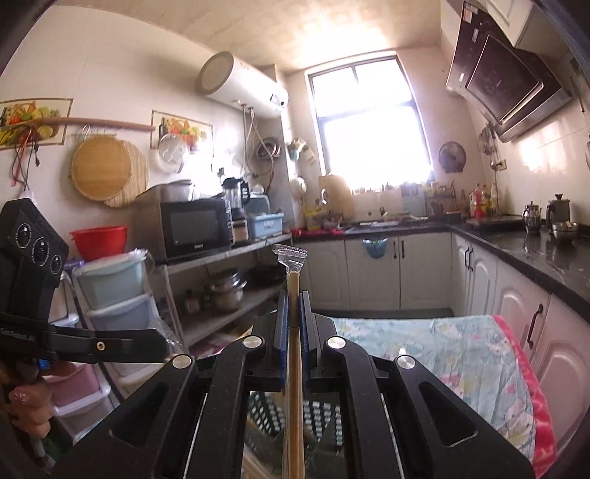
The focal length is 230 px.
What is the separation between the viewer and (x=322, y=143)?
227.6 centimetres

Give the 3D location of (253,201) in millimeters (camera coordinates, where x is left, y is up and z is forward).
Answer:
(319, 321, 1761)

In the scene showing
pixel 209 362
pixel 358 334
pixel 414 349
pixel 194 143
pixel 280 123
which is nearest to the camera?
pixel 209 362

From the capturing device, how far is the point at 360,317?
164.0 centimetres

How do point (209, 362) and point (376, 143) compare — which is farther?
point (376, 143)

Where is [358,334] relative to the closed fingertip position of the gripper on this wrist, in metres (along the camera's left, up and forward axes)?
(-0.177, -0.218, 0.439)

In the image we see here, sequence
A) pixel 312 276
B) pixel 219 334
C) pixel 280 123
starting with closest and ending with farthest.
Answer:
pixel 219 334 → pixel 312 276 → pixel 280 123

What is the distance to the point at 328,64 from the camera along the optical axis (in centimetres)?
201.7

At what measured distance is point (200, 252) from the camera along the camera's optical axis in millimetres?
1024

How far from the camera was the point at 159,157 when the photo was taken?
117.8 centimetres

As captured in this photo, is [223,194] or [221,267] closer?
[223,194]

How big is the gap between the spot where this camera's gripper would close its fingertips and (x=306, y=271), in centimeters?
174.3

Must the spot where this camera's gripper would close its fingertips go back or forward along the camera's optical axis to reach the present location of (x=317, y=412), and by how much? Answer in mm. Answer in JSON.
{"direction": "forward", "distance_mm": 104}

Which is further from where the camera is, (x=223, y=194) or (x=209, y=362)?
(x=223, y=194)

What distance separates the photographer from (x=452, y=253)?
4.324ft

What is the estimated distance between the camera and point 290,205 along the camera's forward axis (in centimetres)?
211.4

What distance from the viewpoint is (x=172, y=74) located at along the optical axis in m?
1.175

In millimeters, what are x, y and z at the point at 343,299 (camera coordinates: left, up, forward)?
(-403, -463, 1755)

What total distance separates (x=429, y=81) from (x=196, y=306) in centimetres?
284.1

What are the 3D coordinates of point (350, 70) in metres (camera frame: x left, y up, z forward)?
(-0.661, 2.004, 2.014)

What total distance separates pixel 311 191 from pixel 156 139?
1555 mm

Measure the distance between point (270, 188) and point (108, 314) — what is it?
1.777m

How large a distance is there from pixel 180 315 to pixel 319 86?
269.1cm

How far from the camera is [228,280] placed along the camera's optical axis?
1.214 m

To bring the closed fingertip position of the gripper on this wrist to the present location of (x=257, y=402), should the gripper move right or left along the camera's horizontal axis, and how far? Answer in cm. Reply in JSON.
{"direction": "left", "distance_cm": 5.1}

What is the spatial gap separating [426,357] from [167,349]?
0.508 metres
